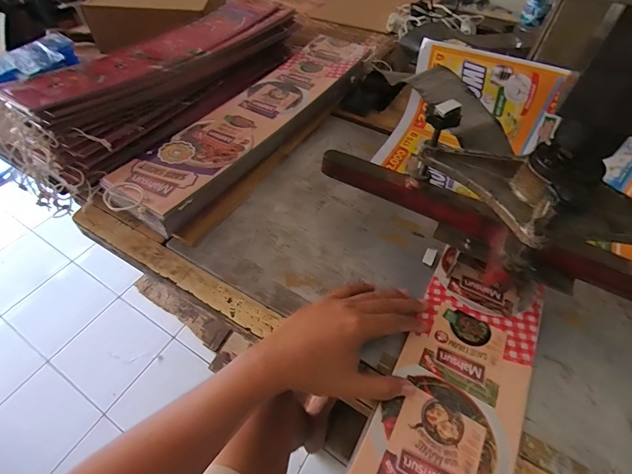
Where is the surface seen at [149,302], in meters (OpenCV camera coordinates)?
(-0.683, 0.266, 1.418)

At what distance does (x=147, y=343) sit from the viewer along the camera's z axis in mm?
1418

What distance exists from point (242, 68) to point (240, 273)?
0.459 meters

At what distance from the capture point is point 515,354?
1.308ft

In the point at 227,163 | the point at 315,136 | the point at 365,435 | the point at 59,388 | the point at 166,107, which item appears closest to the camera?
the point at 365,435

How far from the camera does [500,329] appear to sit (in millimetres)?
417

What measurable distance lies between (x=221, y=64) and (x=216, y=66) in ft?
0.050

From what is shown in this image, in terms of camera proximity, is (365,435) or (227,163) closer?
(365,435)

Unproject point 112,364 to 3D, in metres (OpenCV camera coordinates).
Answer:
(-0.818, 0.506, 1.394)

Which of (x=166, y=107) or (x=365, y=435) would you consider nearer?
(x=365, y=435)

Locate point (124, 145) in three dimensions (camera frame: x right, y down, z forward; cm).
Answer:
(-29.4, -14.0, 51.7)

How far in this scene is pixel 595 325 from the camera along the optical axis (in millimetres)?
429

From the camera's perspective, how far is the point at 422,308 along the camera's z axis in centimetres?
41.2

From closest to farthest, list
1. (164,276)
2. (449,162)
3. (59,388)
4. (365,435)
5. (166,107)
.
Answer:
1. (365,435)
2. (449,162)
3. (164,276)
4. (166,107)
5. (59,388)

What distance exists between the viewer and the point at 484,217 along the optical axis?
0.411m

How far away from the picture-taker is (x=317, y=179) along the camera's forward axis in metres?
0.555

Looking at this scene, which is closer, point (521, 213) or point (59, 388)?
point (521, 213)

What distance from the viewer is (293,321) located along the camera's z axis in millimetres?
378

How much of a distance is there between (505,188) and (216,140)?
0.398m

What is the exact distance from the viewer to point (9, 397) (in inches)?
47.08

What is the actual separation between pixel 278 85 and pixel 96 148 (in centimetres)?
33.4

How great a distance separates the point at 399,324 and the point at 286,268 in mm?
153

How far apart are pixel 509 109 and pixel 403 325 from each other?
0.423 m
